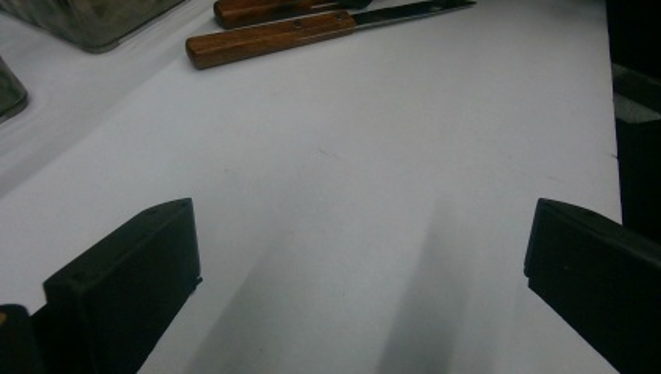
Prompt: camera to pixel (334, 357) distance pls
Answer in a sentence.
Response: It's roughly 107mm from the lens.

Prompt: Which object has the greater depth, pixel (512, 208) or pixel (437, 64)? Answer in a sentence.
Response: Pixel (437, 64) is deeper.

Prompt: what is the distance from camera to the knife at (272, 38) minus the distance to pixel (229, 304)
Tell me briefly.
Response: 73mm behind.

Prompt: Pixel (576, 30) farther than pixel (449, 63) by? Tell me briefly.
Response: Just about 42mm.

Prompt: How far is pixel (512, 208) to the knife at (272, 38)? Tell me briefly.
Response: Somewhere around 150mm.

Prompt: I'd like the distance from the camera to pixel (421, 17). Answer in a sentence.
Response: It's 231mm away.

Prompt: How far are pixel (229, 304) and pixel (334, 357) from each other? Tell me briefly.
Response: Around 38mm.

